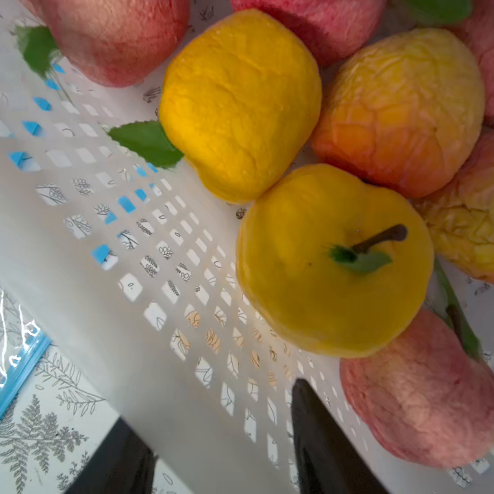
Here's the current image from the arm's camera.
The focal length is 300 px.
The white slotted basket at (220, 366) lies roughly 1.6 centimeters from the fingertips.
